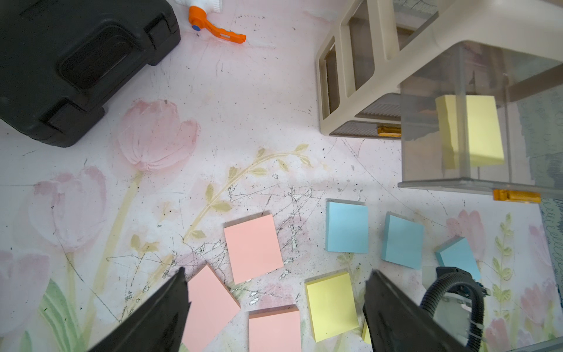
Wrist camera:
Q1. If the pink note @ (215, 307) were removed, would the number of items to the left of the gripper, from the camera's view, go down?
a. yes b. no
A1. a.

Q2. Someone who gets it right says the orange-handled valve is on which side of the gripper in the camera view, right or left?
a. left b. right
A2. a.

